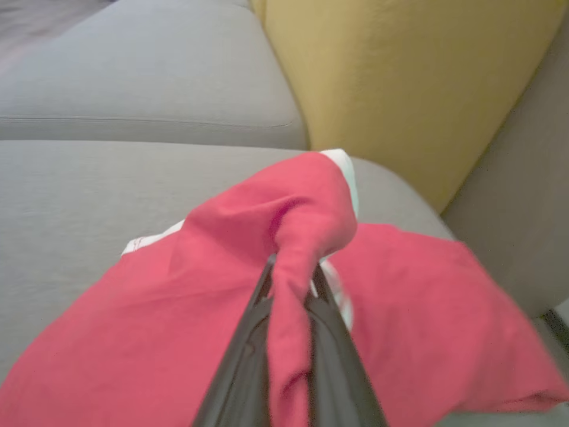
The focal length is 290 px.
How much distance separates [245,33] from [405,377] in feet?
3.282

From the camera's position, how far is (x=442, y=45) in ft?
1.289

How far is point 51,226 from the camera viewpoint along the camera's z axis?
0.222m

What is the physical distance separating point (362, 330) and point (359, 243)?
0.276ft

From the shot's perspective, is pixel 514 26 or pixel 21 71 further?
pixel 21 71

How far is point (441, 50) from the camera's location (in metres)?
0.396

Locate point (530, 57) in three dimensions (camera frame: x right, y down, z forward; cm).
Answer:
(35.4, -22.4, 41.8)

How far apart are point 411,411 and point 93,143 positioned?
0.399 m

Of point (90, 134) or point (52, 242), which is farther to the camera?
point (90, 134)

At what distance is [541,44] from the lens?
1.333 feet

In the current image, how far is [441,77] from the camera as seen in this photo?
420 millimetres

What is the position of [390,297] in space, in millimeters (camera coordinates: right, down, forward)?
(74, 59, 199)

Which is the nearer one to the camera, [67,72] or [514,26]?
[514,26]

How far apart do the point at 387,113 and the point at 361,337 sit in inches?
14.64

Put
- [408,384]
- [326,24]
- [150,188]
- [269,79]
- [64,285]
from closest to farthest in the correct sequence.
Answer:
[408,384]
[64,285]
[150,188]
[326,24]
[269,79]

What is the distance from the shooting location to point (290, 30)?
0.775 m

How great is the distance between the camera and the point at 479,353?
0.166 meters

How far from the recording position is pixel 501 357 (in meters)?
0.169

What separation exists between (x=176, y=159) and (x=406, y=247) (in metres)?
0.253

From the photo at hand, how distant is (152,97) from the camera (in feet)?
1.619

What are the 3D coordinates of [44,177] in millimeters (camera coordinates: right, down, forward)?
(-221, -34, 270)

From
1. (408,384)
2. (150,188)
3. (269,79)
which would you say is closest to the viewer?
(408,384)

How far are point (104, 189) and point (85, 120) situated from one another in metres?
0.260
